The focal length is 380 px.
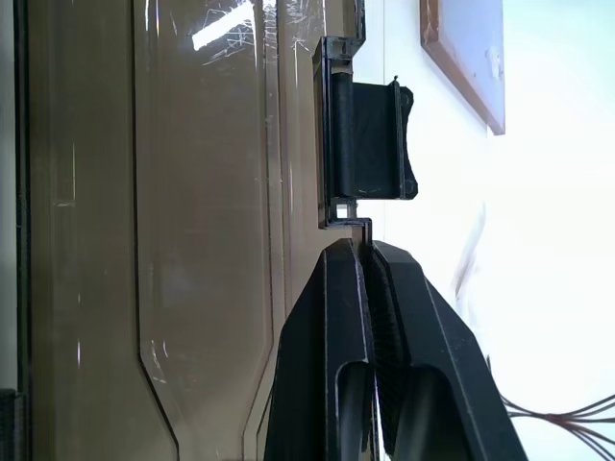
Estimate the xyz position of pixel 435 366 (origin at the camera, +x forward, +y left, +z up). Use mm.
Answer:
(57, -20, -21)

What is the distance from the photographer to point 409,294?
0.224ft

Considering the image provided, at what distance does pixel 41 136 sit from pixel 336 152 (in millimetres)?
76

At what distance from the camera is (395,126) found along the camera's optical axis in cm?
9.9

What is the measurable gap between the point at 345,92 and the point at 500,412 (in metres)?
0.08

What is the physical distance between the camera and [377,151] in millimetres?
98

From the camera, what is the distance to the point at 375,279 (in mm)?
76

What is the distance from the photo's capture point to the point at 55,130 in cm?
9.9

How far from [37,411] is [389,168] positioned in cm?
10.7

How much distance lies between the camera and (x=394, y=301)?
0.07 metres

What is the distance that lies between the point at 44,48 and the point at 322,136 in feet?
0.25

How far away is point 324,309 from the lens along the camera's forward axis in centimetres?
6.7

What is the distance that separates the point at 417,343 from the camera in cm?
6.0

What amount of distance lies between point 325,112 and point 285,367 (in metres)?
0.07

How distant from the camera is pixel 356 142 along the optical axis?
97 mm

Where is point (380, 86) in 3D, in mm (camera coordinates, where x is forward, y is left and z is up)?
(102, -21, 39)

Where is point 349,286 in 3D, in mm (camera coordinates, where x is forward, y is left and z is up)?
(71, -9, -11)
